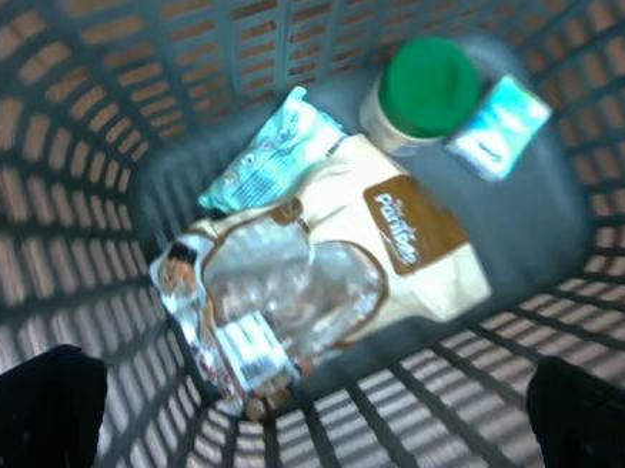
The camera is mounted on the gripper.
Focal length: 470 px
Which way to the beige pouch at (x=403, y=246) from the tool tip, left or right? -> right
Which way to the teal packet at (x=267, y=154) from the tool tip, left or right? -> left
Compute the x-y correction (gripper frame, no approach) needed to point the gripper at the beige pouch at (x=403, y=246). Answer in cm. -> 6.5 cm right, 9.4 cm down
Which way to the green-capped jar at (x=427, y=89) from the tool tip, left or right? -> right
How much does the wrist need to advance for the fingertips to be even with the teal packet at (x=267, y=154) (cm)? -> about 26.6 cm
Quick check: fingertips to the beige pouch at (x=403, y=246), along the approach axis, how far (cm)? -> about 21.4 cm
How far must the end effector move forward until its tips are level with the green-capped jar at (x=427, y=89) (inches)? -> about 10.1 in
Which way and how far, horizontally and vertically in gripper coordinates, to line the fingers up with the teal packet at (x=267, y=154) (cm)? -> 3.3 cm left, 4.4 cm down
